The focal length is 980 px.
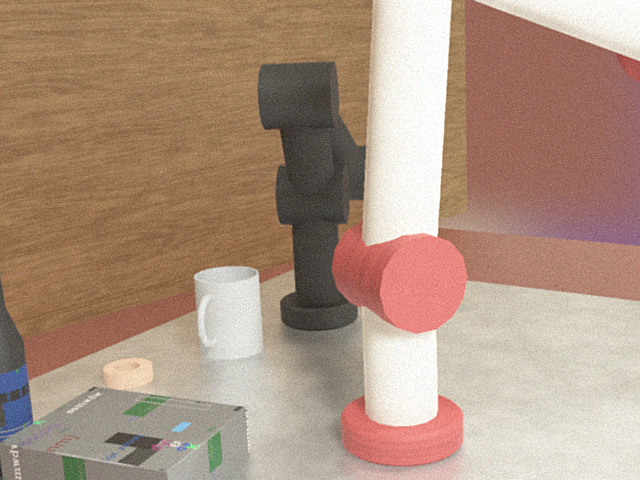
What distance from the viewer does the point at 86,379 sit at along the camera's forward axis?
1.320 m

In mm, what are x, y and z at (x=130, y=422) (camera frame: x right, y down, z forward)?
(-199, 192, 1025)

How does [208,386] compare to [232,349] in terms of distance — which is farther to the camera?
[232,349]

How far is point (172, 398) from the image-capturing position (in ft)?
3.558

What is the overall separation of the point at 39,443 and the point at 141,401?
13.1 cm

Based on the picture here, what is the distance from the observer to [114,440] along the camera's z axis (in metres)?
0.983

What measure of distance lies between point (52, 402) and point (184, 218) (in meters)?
3.625

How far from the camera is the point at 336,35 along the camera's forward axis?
5421mm

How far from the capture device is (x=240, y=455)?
3.424 feet

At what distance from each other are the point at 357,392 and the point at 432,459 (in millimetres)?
220

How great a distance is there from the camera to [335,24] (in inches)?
212.77

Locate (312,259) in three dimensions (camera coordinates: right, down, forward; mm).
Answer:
(-11, 29, 1472)

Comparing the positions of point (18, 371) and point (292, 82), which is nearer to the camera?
point (18, 371)

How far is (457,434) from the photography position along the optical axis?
1.047 meters

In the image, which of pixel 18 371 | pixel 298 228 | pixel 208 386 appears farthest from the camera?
pixel 298 228

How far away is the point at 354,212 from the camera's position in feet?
18.747

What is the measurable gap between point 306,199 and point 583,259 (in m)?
3.992

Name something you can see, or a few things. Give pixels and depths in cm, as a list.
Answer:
- mug (228, 312): 135.5 cm
